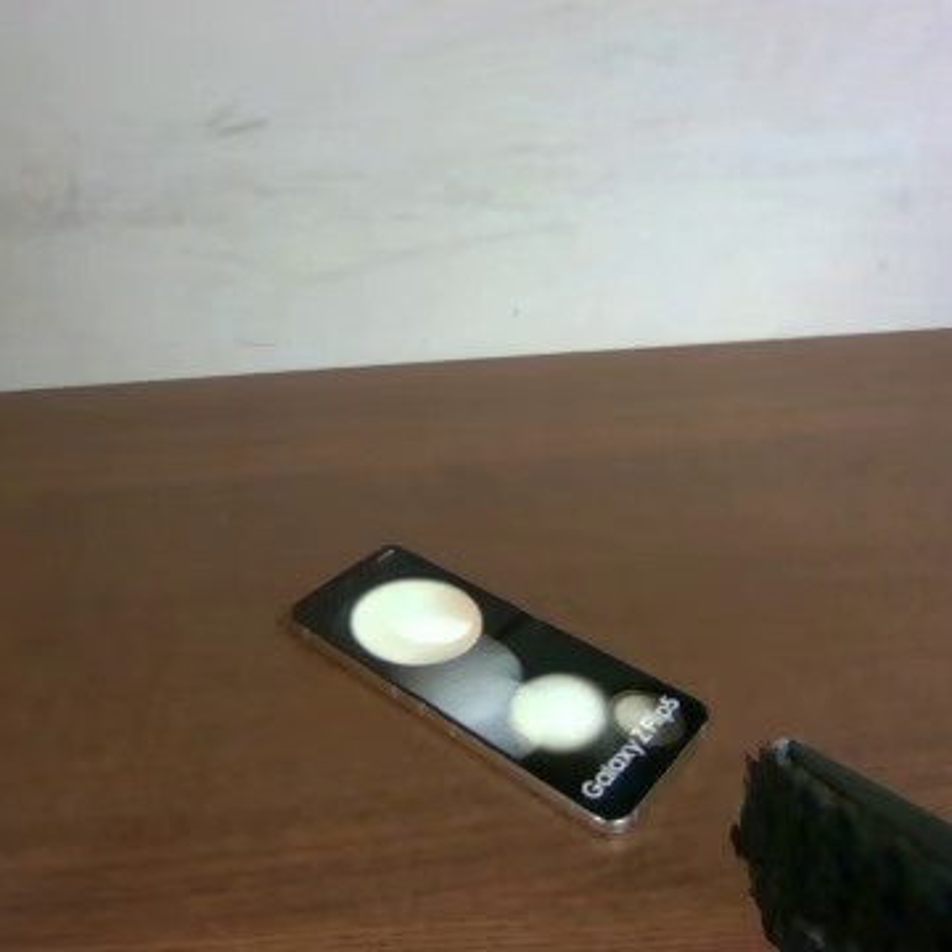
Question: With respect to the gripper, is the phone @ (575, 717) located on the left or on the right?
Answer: right

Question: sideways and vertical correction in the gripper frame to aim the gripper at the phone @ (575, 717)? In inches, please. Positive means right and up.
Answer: (3.1, -5.8)

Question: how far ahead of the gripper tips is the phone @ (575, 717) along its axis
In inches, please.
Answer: 6.9

